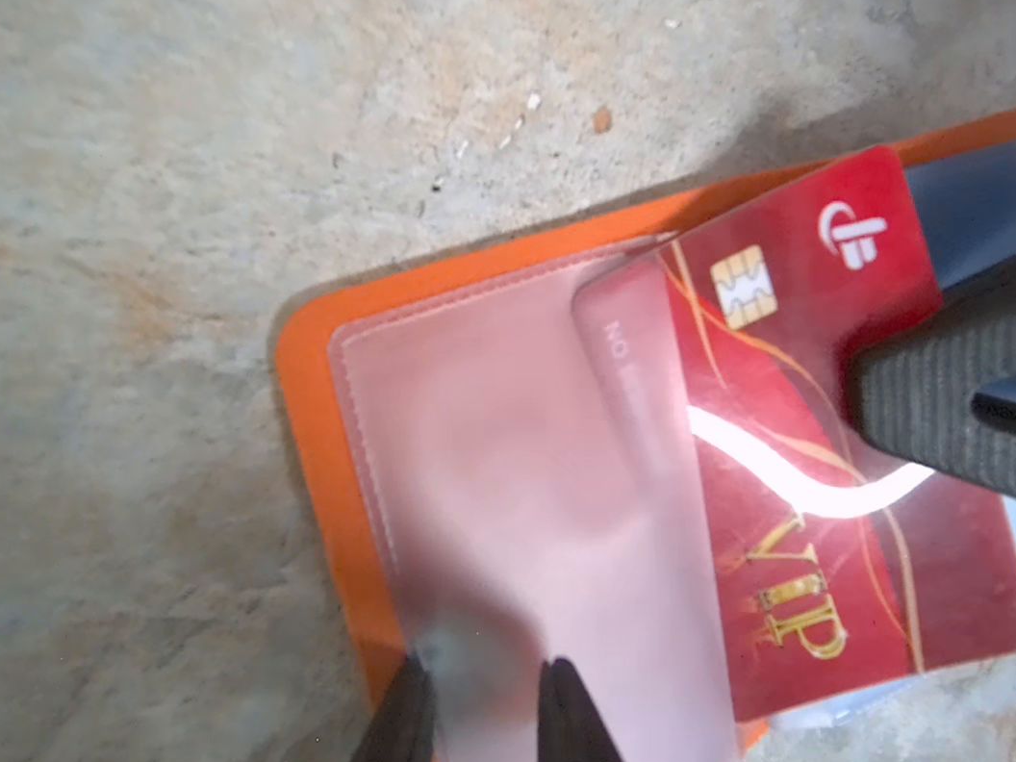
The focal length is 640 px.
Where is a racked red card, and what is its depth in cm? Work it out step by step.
Location: (871, 583)
Edges: (729, 214), (878, 681)
Span in the image = √((878 − 729)² + (681 − 214)²) = 490 px
Actual span ≈ 8.2 cm
Depth = focal length × actual span ÷ span in the image = 640 × 8.2 ÷ 490 = 10.7 cm
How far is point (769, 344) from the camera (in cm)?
10.5
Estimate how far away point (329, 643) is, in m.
0.092
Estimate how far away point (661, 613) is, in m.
0.109
